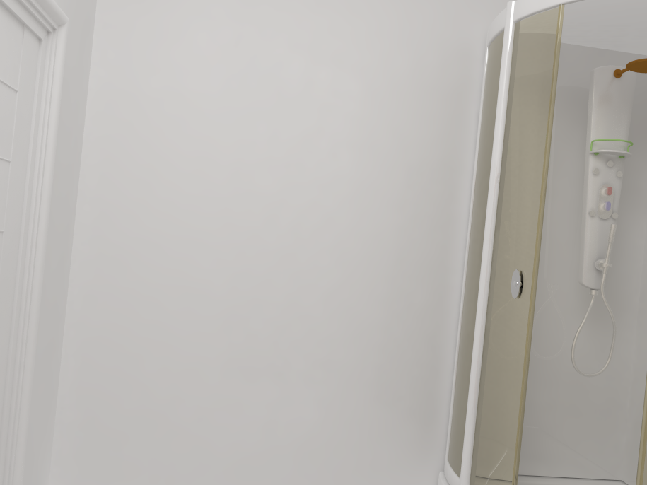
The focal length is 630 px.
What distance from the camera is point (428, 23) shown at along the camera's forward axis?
2811 millimetres

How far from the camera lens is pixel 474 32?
2.84 metres

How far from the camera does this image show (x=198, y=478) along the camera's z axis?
2.69 metres

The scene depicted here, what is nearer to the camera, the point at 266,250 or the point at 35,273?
the point at 35,273

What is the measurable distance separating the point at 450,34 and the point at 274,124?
895 mm

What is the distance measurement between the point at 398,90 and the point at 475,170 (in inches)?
19.4

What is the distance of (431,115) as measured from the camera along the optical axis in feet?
9.23

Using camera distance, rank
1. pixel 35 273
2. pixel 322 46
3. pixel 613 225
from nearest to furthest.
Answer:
pixel 35 273
pixel 613 225
pixel 322 46

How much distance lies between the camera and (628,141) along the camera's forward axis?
2612 mm

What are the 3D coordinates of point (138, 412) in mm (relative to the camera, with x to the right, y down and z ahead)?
(-783, 722, 2664)

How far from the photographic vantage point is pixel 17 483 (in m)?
2.09

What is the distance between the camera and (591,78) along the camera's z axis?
271cm

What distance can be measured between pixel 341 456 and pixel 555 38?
192 centimetres

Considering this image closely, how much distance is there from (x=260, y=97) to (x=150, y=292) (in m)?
0.96

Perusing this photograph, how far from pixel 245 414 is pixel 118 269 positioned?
0.82 meters

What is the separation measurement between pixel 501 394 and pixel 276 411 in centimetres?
98

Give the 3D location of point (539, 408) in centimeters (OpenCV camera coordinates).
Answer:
(99, 76, 285)

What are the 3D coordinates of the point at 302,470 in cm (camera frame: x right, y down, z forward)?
(-9, 100, 275)

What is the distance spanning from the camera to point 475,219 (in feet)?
8.77

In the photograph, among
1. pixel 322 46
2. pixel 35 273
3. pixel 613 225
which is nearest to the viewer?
pixel 35 273

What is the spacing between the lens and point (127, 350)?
2659 mm

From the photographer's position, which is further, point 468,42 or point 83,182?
point 468,42

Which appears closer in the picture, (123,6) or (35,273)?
(35,273)
